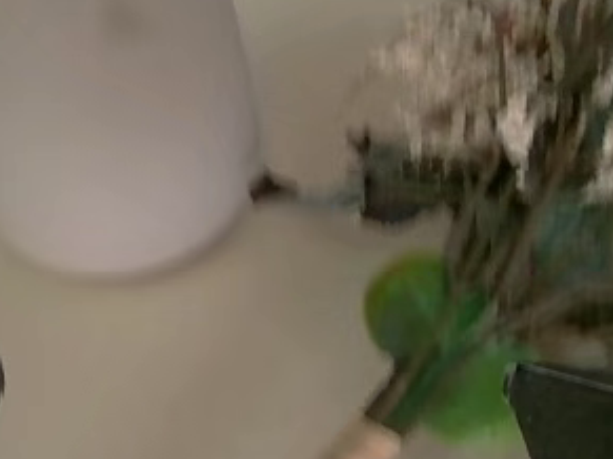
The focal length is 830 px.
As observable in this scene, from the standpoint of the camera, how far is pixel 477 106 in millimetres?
200

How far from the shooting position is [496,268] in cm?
19.1

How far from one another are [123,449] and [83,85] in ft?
0.295

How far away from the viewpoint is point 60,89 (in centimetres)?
18.4

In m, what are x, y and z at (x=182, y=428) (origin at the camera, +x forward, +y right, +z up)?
(0.208, -0.031, -0.051)

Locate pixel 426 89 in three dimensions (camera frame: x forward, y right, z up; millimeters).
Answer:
(209, 28, 33)

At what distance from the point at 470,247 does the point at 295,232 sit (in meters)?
0.065

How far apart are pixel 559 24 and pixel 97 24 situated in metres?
0.104

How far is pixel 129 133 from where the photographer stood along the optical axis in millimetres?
197

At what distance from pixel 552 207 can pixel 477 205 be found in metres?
0.016

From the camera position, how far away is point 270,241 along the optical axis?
245mm

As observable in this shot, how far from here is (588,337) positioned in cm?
20.4

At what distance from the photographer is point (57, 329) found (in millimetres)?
227

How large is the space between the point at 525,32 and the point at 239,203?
0.275 feet

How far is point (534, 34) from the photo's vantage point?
0.205 meters

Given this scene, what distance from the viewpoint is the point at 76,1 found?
171mm

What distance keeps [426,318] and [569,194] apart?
0.131 ft

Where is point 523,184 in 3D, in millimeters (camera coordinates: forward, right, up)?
(191, 46, 9)
